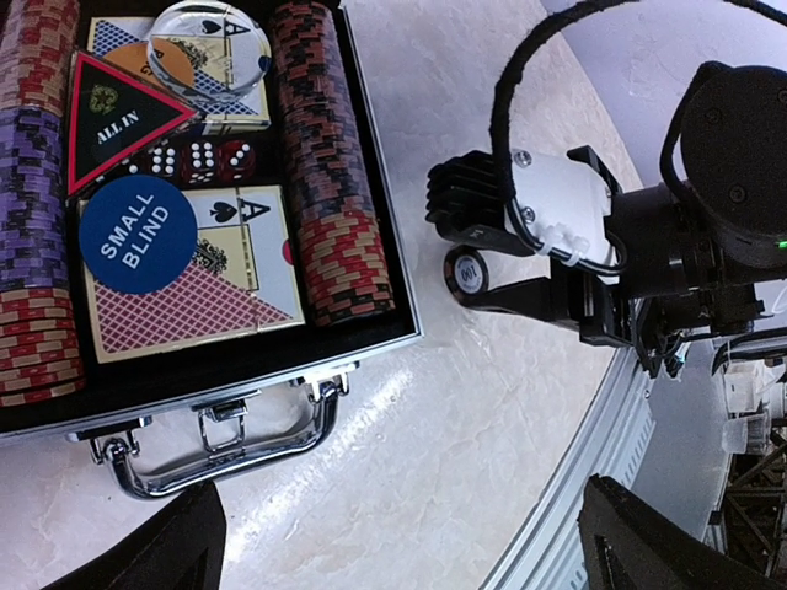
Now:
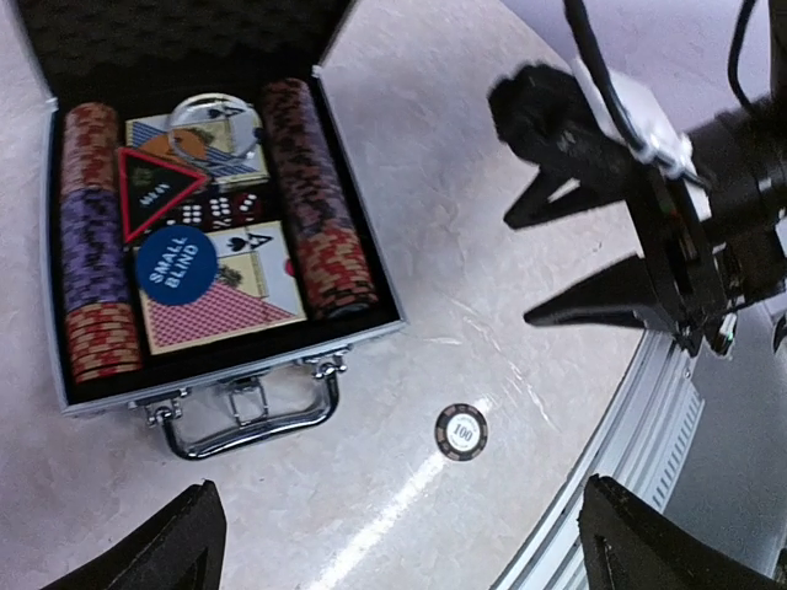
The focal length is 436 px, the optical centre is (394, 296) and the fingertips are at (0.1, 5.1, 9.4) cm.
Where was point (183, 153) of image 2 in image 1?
[164, 73]
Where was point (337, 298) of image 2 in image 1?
[353, 304]
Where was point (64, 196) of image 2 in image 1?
out of view
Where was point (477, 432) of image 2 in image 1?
[465, 453]
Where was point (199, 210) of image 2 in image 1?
[173, 156]
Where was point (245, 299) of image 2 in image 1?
[229, 291]
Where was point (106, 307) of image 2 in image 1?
[36, 296]
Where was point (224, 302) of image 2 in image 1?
[201, 294]
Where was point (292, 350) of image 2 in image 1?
[287, 369]
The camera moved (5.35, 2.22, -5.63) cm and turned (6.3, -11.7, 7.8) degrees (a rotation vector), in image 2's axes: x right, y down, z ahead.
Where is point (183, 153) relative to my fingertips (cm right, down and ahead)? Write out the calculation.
Match in image 1: (164, 73)
Lens distortion: too large to triangulate
Depth ≈ 23.8 cm
Right of the camera ≈ -13.1 cm
Down from the camera ≈ -8.9 cm
From the fingertips = (right, down, depth) - fingertips = (-13.1, -8.9, 23.8) - (0.1, 5.1, 9.4) = (-13.2, -14.0, 14.4) cm
Between the fingers? no
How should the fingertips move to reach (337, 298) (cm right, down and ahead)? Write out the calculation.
Match in image 1: (353, 304)
Lens distortion: small
Without the rotation = (353, 304) rotated by (-6.3, 11.7, -7.8) degrees = (447, 352)
Shift in x = 447 - 337 = 110 px
Pixels from centre = 447 - 394 = 53 px
Depth = (focal length × move right - pixels from centre × move ahead) / shift = (436 × 5.35 - 53 × (-5.63)) / 110 = (2332.6 - (-298.39)) / 110 = 2630.99 / 110 = 23.9 cm
Right of the camera = (x - centre x) × depth / focal length = (337 - 394) × 23.9 / 436 = -3.1 cm
Down from the camera = (y - centre y) × depth / focal length = (298 - 296) × 23.9 / 436 = 0.1 cm
From the fingertips = (right, down, depth) - fingertips = (-3.1, 0.1, 23.9) - (0.1, 5.1, 9.4) = (-3.2, -5.0, 14.5) cm
Between the fingers? no
